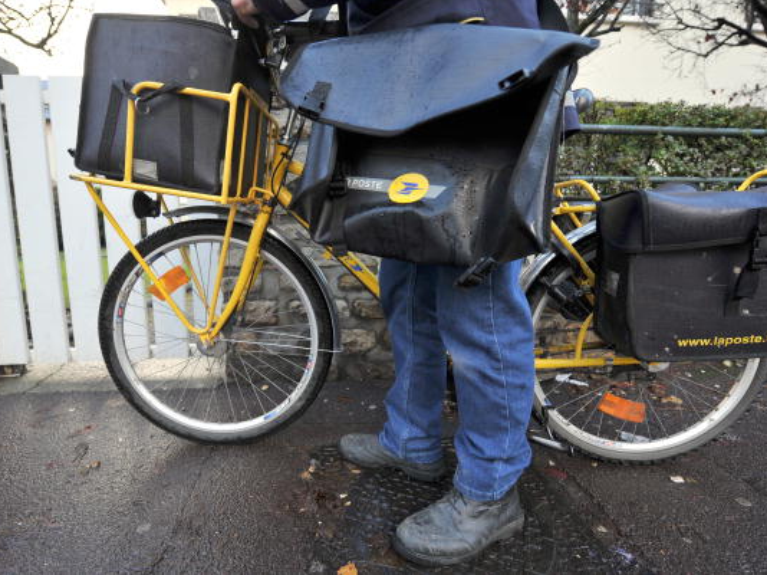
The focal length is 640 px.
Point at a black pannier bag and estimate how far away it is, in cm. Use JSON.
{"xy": [434, 140], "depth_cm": 117.2}
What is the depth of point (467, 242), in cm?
114.3
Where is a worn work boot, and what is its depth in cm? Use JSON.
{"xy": [457, 528], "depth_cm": 134.0}
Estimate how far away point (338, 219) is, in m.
1.24
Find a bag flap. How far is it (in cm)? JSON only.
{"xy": [420, 74], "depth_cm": 111.8}
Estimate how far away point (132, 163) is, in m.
1.35
